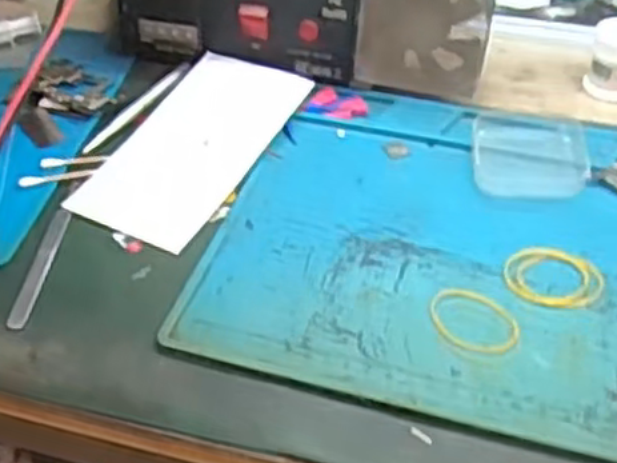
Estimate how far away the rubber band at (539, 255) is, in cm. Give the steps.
Edge pixels: (503, 266), (603, 291)
True size ≈ 5.3 cm
Apparent size = sqrt((603 - 503)^2 + (291 - 266)^2) = 103 px
Focal length ≈ 900 px
Depth = focal length * true size / apparent size = 900 * 5.3 / 103 = 46.3 cm
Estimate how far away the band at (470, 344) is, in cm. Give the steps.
Edge pixels: (428, 305), (519, 342)
True size ≈ 4.9 cm
Apparent size = sqrt((519 - 428)^2 + (342 - 305)^2) = 98 px
Depth = focal length * true size / apparent size = 900 * 4.9 / 98 = 45.0 cm
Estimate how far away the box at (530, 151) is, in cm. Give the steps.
Edge pixels: (470, 156), (589, 157)
True size ≈ 7.0 cm
Apparent size = sqrt((589 - 470)^2 + (157 - 156)^2) = 119 px
Depth = focal length * true size / apparent size = 900 * 7.0 / 119 = 52.9 cm
